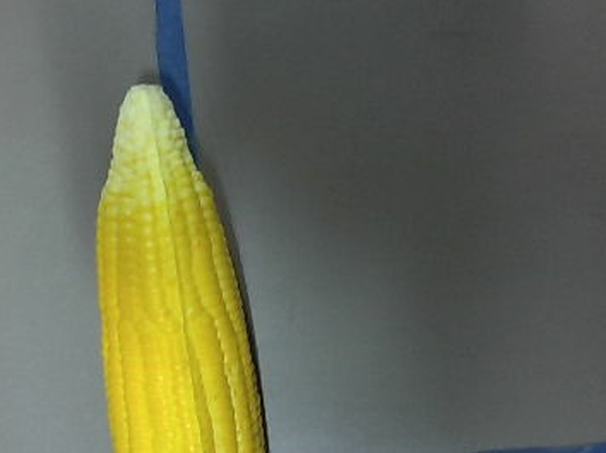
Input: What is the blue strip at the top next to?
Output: The tip of the corn
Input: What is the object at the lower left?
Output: A yellow ear of corn
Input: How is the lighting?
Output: The lighting is rather dim, with soft shadows on the grey surface.
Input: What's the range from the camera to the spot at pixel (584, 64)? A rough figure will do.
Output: 28 centimeters
